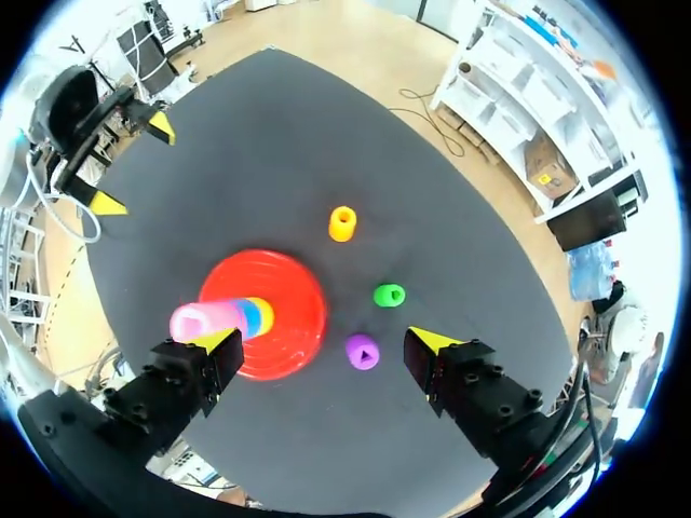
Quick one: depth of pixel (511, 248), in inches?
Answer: Roughly 12.0 in.
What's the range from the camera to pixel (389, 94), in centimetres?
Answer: Roughly 125.7 cm.
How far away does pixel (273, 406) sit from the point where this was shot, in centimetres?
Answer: Roughly 25.4 cm.
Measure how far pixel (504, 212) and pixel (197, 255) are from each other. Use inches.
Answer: Roughly 59.7 in.
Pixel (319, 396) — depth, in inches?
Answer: Roughly 10.3 in.
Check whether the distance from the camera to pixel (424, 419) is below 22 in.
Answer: Yes.
